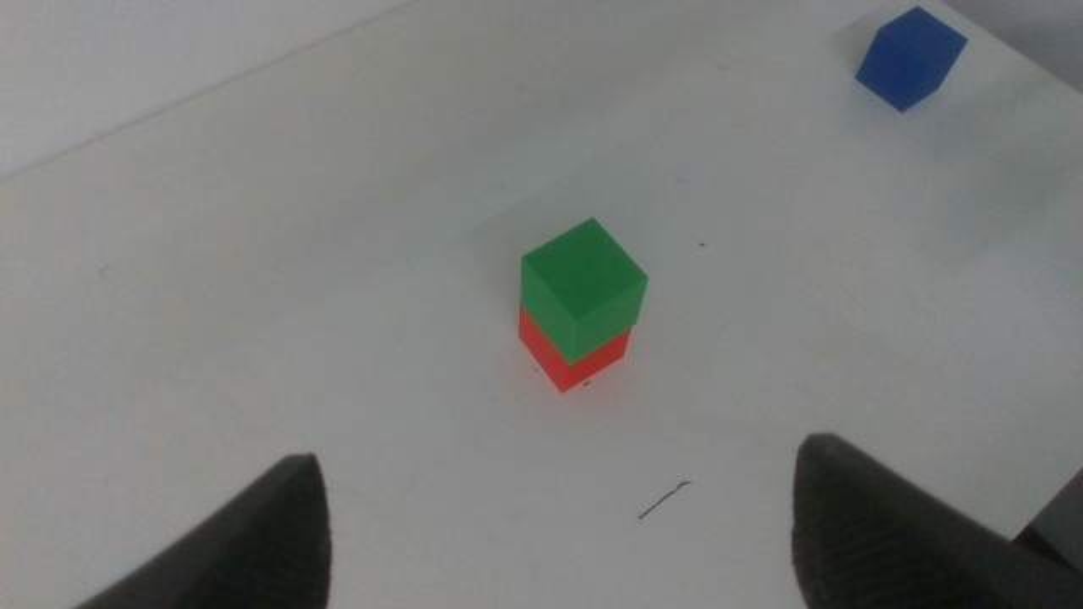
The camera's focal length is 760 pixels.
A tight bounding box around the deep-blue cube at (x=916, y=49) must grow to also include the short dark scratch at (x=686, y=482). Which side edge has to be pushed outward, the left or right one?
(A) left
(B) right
A

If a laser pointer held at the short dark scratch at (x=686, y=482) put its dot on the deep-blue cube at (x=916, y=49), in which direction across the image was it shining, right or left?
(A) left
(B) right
B

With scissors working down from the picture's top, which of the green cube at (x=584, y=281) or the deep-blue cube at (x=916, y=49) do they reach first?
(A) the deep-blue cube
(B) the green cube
A

